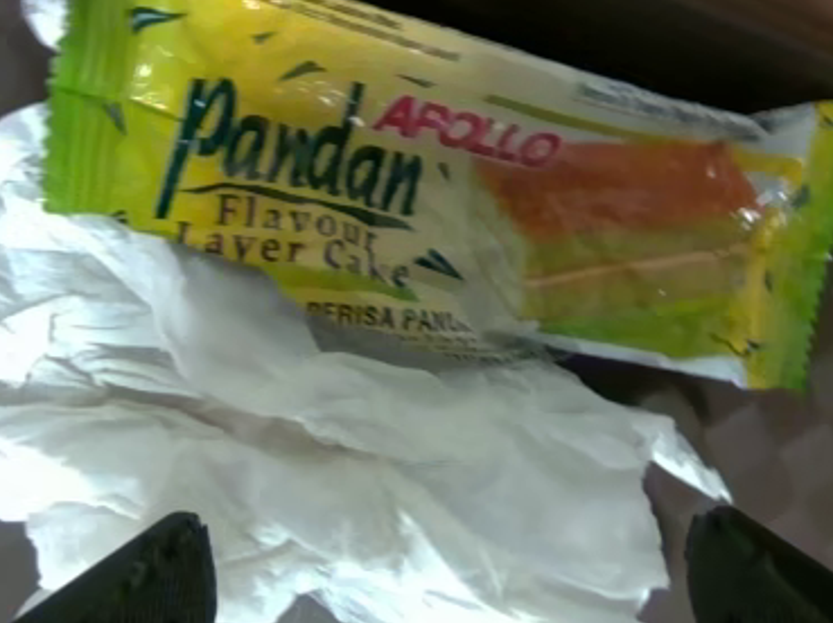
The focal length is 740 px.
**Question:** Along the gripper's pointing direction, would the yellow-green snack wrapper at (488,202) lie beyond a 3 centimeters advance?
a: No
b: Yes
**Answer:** b

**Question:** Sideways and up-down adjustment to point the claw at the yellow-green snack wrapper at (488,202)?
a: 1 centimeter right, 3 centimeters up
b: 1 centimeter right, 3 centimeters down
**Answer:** a

